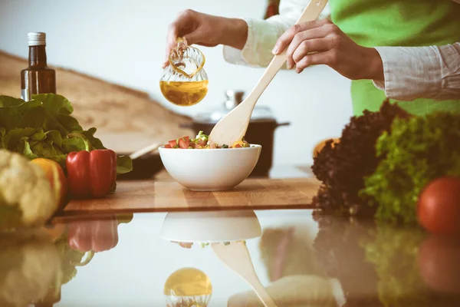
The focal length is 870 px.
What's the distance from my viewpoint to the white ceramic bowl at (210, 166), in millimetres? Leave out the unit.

1369

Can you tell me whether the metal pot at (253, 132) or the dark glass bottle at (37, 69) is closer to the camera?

dark glass bottle

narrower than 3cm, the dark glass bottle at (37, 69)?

no

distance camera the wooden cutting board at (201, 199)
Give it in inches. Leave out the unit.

52.1

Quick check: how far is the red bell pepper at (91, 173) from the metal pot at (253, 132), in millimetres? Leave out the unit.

811

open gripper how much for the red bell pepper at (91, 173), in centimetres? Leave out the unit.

7.7

